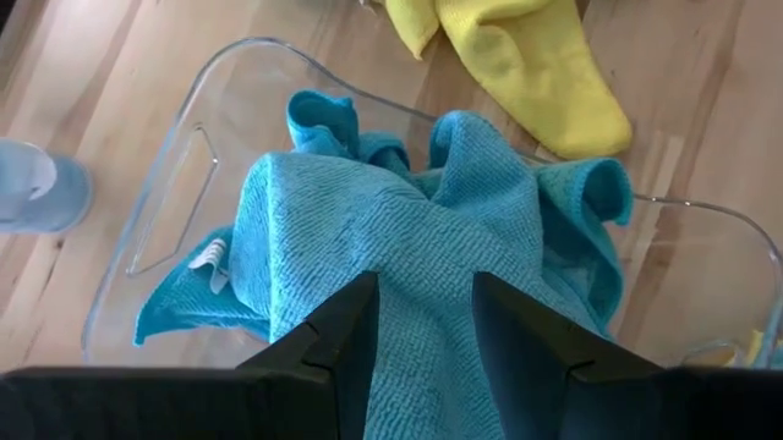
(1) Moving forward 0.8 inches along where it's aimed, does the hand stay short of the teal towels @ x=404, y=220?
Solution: yes
